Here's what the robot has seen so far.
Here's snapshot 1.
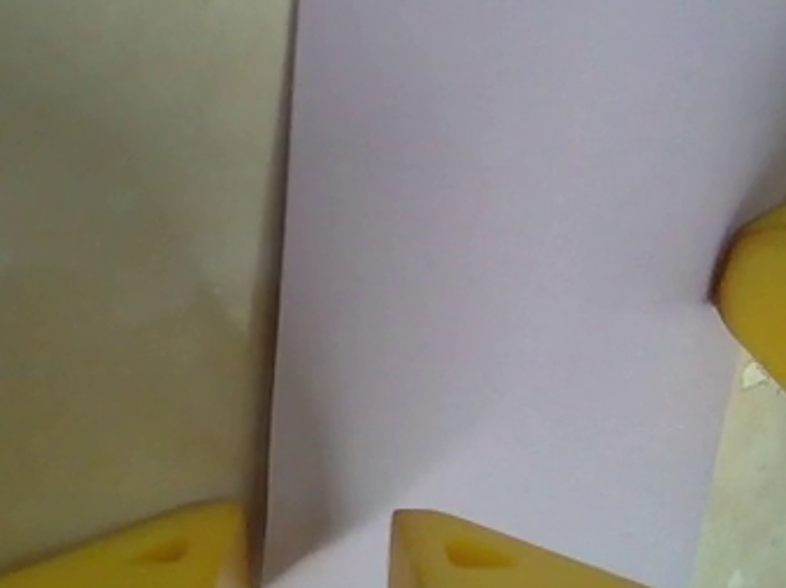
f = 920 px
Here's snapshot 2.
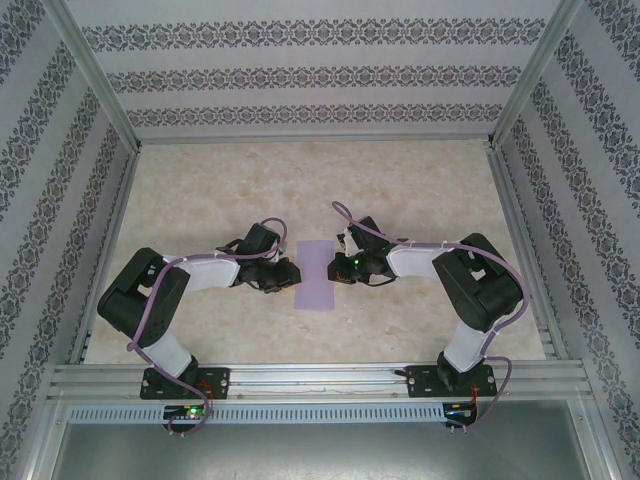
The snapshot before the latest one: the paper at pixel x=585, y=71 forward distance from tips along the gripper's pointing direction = 33 mm.
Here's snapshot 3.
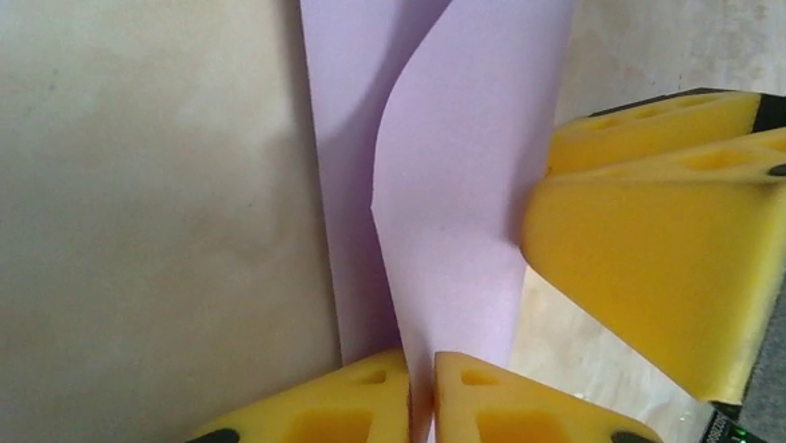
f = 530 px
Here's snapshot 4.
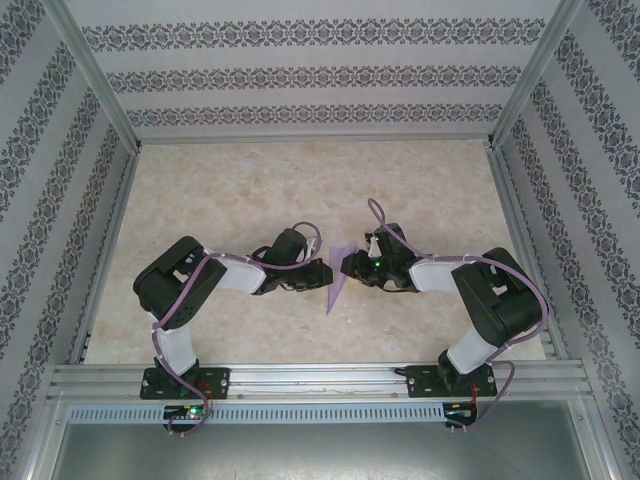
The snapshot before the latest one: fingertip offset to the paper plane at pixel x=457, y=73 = Right: 5 mm, up: 50 mm, forward: 17 mm.
